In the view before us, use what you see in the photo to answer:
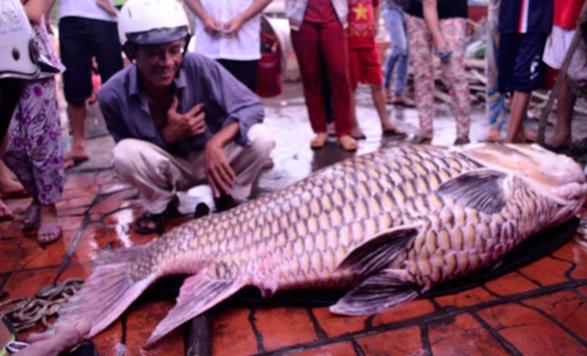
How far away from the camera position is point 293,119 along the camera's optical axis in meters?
6.62

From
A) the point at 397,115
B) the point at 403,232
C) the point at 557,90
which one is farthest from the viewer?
the point at 397,115

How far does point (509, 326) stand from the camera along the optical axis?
1.91 meters

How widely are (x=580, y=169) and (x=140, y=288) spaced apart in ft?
7.23

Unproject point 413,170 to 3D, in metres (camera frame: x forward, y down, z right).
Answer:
(2.20, -0.03, 0.54)

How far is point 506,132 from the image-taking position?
497 centimetres

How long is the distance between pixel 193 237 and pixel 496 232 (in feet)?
4.47

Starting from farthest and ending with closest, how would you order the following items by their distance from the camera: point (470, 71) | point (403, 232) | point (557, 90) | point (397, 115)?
point (470, 71), point (397, 115), point (557, 90), point (403, 232)

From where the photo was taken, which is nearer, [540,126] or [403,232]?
[403,232]

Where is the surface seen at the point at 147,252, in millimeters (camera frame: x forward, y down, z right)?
(2357, 359, -702)

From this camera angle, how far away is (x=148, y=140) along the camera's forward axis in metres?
3.12

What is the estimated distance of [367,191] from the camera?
7.10 ft

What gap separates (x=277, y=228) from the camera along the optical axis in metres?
2.17

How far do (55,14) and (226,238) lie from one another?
10.9 metres

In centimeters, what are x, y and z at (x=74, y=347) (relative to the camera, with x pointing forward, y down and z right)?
(164, 57, -74)

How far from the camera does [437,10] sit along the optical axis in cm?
431

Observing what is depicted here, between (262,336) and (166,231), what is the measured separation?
1.39 meters

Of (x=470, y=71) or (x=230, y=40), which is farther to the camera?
(x=470, y=71)

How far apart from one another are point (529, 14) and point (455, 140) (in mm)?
1245

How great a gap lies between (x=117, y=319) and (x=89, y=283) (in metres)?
0.27

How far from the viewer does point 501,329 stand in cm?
189

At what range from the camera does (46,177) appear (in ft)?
10.4

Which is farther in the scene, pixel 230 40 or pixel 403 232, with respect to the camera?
pixel 230 40
